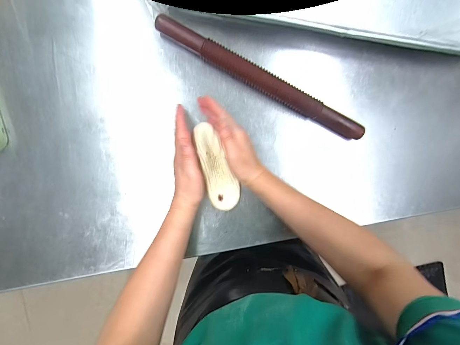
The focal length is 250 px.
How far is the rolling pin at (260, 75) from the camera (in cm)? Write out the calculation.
Edge pixels: (154, 20), (362, 137)
True size ≈ 41.4 cm
Size in the image = √((362 − 154)² + (137 − 20)²) = 239 px
Distance = focal length × true size ÷ size in the image = 250 × 41.4 ÷ 239 = 43.3 cm
